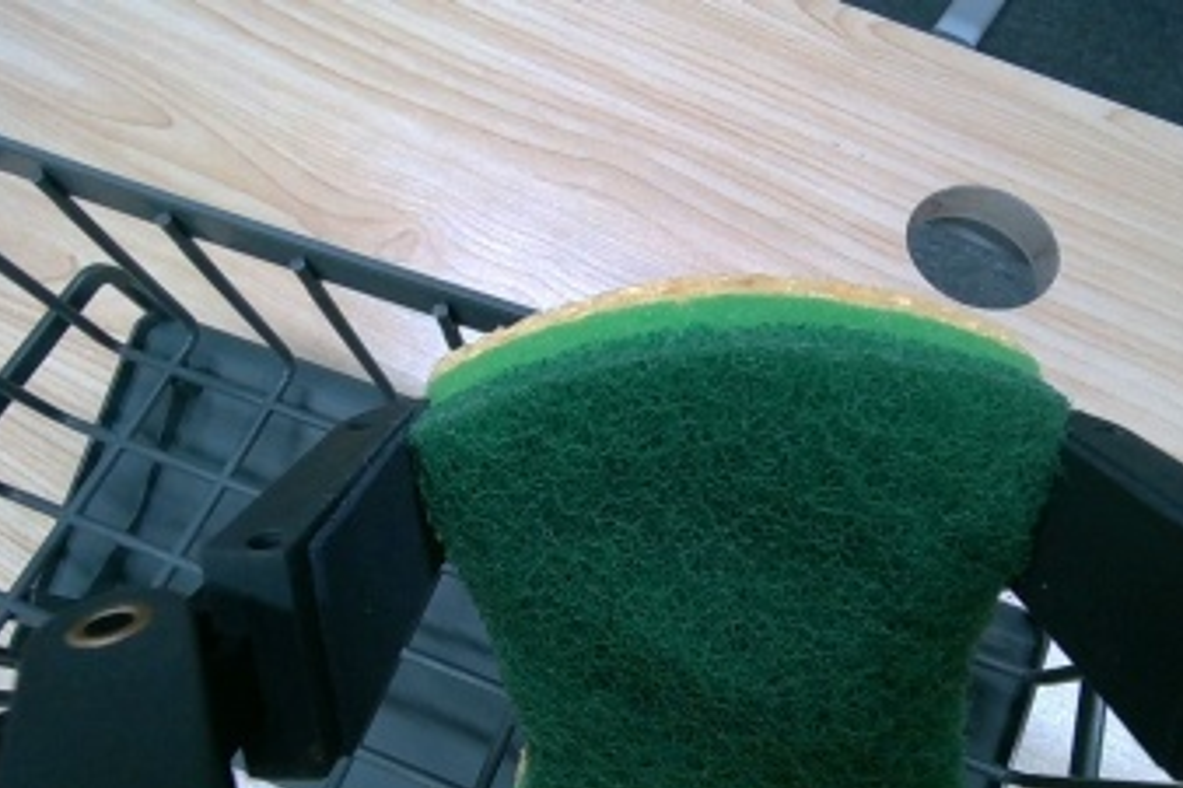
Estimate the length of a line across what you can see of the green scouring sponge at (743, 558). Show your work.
True size ~ 6.4 cm
Edge pixels: (453, 558), (1023, 558)
Apparent size = 1023 - 453 = 570 px
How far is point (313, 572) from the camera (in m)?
0.07
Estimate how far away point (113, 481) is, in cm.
18.0
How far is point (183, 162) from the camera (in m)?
0.27
